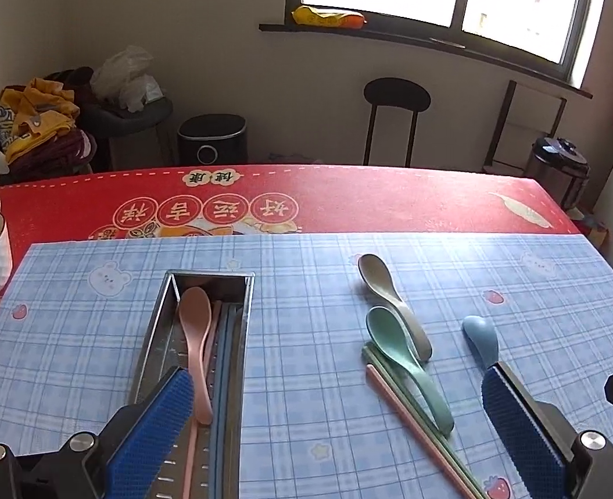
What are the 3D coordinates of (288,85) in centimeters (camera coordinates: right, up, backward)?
(-7.3, 58.9, -119.1)

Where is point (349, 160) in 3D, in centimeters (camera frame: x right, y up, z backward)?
(16.9, 35.6, -140.0)

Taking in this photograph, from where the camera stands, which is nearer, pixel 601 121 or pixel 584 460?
pixel 584 460

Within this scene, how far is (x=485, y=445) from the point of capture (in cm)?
26.3

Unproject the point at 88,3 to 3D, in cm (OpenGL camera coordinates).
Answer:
(-80.0, 87.6, -86.9)

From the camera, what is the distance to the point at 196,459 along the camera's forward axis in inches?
9.83

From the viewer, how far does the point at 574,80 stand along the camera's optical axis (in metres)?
1.262

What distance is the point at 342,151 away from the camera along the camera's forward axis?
1372 millimetres

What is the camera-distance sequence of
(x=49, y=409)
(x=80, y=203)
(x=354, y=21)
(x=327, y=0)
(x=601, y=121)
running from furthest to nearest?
(x=601, y=121)
(x=327, y=0)
(x=354, y=21)
(x=80, y=203)
(x=49, y=409)

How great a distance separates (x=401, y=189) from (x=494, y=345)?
338mm

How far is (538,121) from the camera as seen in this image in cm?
134.2

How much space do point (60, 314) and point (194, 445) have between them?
0.767ft

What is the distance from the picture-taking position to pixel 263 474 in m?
0.246

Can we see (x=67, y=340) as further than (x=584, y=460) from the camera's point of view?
Yes

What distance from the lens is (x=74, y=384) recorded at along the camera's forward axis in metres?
0.285

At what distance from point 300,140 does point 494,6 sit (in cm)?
107.6

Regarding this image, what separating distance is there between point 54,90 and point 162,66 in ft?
1.419

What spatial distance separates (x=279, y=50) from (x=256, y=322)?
1069mm

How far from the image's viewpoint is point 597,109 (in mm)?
1283

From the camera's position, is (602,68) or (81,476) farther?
(602,68)

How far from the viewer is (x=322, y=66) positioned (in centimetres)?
115.9

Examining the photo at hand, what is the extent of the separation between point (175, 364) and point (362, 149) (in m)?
1.221

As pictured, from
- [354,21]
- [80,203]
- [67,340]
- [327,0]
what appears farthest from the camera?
[327,0]
